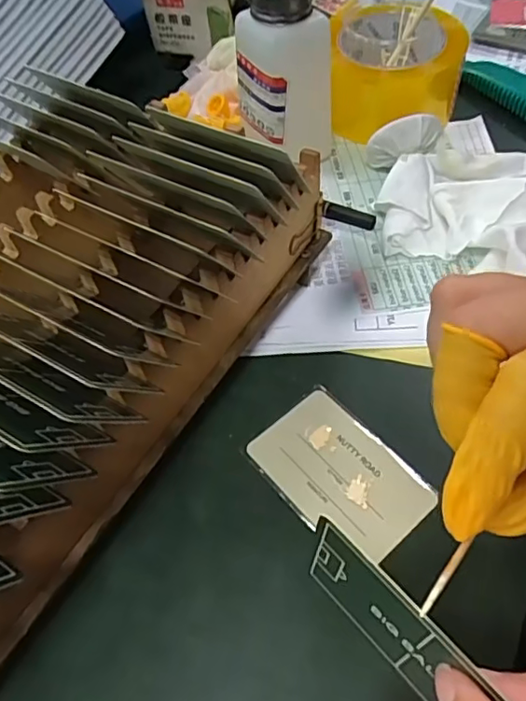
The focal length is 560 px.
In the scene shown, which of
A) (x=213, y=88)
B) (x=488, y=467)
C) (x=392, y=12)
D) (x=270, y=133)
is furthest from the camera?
(x=213, y=88)

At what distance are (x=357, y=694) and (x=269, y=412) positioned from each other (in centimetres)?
13.4

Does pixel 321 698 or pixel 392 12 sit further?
pixel 392 12

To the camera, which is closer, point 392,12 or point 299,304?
point 299,304

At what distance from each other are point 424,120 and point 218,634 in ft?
1.072

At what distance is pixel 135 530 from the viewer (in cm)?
27.1

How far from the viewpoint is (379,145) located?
38.5 cm

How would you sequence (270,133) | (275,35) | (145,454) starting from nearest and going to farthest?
(145,454)
(275,35)
(270,133)

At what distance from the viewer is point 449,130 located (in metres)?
0.432

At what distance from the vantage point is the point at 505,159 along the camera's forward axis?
0.387 meters

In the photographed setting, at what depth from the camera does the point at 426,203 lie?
366 mm

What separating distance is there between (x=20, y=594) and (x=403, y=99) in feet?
1.279

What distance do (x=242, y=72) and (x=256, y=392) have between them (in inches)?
8.49

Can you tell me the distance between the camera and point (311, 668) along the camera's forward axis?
0.772 feet

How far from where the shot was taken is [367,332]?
329mm

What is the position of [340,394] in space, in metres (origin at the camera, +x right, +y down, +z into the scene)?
(0.043, 0.024, 0.310)

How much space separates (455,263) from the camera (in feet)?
1.161

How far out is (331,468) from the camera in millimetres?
285

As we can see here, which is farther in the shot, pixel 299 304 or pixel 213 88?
pixel 213 88

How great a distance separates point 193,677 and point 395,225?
276mm

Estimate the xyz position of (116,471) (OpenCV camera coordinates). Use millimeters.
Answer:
(-68, 56, 264)

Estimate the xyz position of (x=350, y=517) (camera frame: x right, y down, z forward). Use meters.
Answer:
(0.042, 0.079, 0.270)

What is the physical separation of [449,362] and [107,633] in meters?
0.190
